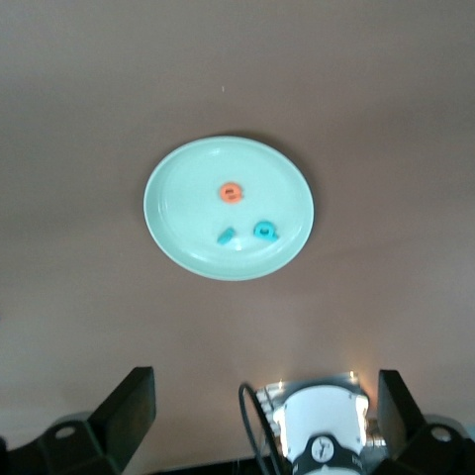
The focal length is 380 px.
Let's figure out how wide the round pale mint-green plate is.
7.7 inches

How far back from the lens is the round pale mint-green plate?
18.5 inches

